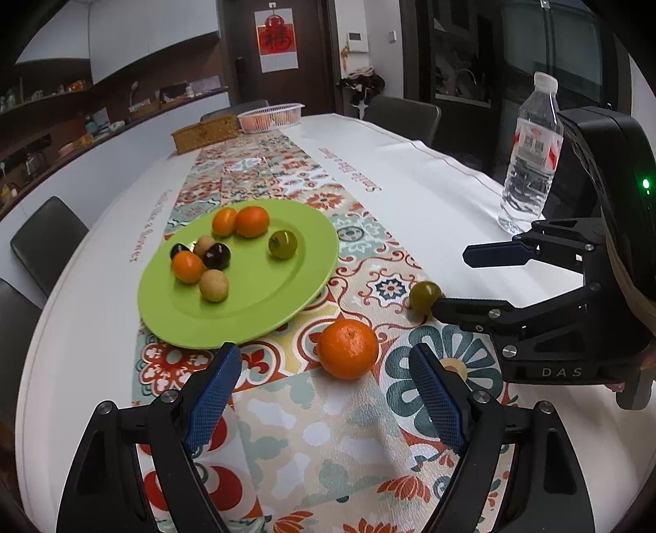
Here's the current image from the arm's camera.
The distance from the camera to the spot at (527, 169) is 20.4 cm.
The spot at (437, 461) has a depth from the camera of 11.3 cm.
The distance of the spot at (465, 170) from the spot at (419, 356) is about 47.3 cm.
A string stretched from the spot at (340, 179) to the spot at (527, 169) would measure 28.6 cm.
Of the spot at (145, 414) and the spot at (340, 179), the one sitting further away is the spot at (340, 179).
